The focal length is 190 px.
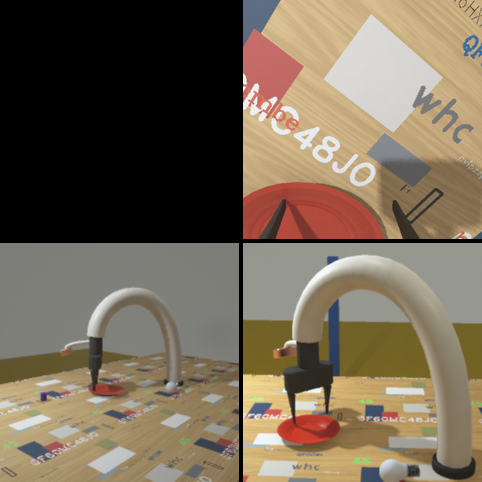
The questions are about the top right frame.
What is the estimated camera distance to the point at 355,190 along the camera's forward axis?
17.3 cm

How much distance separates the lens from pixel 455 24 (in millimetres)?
144

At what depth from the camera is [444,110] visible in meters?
0.161

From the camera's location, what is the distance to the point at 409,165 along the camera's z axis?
0.564 ft

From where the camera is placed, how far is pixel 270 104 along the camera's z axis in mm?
140

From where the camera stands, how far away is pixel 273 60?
132 mm

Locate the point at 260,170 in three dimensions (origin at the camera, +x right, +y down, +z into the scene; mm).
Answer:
(-90, 46, 155)

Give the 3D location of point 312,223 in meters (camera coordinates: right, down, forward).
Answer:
(-0.048, 0.098, 0.173)

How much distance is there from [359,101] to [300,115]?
49 millimetres

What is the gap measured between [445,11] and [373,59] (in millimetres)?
57

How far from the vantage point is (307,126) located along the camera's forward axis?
0.150m

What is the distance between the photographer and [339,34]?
0.134 meters

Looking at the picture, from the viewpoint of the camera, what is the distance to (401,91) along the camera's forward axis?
152 mm

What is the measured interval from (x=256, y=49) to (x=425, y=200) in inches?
7.65

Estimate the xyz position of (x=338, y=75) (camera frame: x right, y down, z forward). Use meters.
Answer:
(-0.018, -0.034, 0.142)
